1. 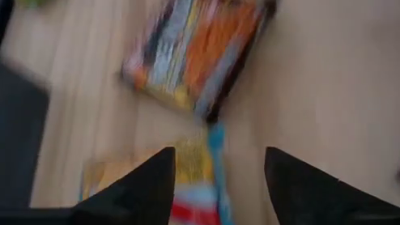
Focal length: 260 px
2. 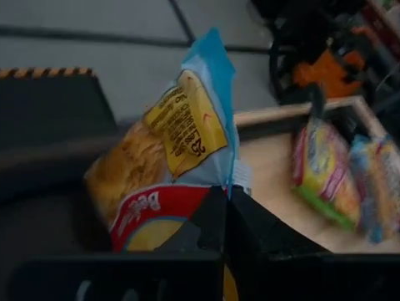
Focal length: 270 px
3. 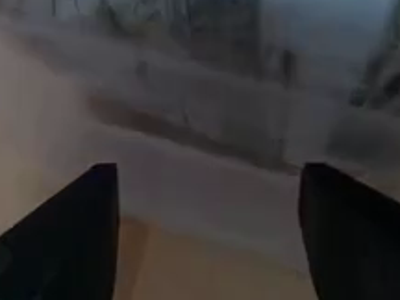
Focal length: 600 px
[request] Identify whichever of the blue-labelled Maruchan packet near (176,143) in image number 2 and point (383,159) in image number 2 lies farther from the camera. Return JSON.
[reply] {"result": "point (383,159) in image number 2"}
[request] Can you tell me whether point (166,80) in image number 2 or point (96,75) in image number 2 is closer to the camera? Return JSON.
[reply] {"result": "point (96,75) in image number 2"}
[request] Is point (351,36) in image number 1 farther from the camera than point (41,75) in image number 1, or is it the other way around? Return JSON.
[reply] {"result": "point (41,75) in image number 1"}
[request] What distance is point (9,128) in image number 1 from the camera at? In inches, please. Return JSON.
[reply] {"result_in": 10.3}
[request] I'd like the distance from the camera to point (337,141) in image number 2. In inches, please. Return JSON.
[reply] {"result_in": 14.9}
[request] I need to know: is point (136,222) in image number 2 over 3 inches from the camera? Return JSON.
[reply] {"result": true}
